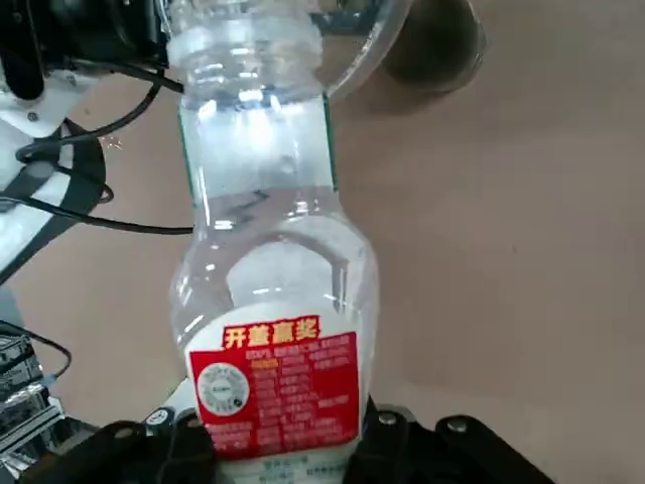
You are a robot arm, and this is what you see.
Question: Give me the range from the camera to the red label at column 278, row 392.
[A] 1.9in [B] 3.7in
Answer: [B]

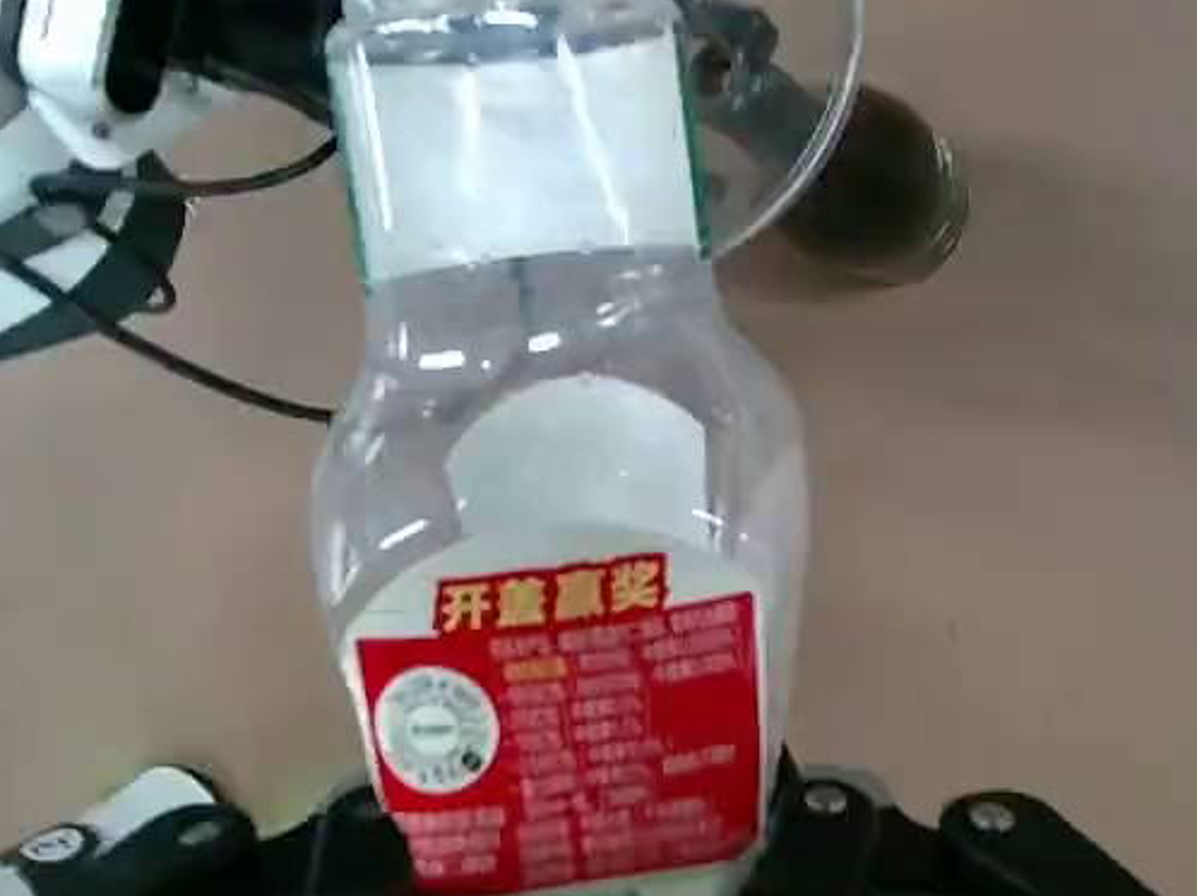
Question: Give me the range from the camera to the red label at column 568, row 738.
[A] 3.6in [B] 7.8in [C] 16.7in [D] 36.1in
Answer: [A]

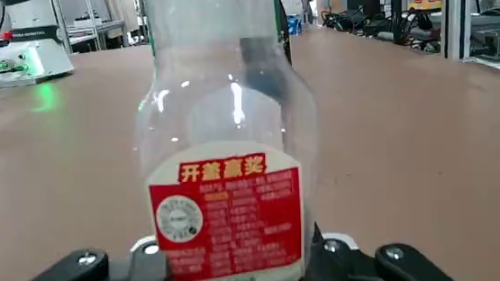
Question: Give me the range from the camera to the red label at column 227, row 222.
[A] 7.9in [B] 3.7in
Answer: [B]

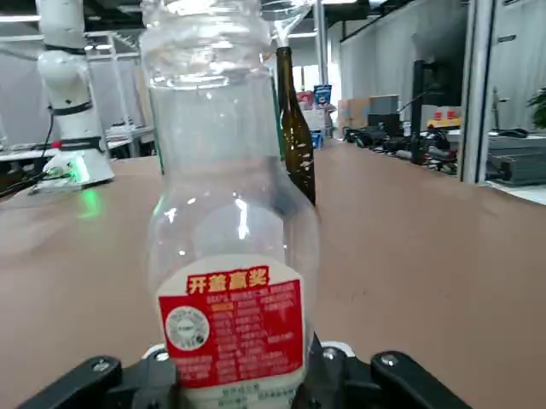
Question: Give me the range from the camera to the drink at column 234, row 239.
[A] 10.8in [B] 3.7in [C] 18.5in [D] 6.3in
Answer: [B]

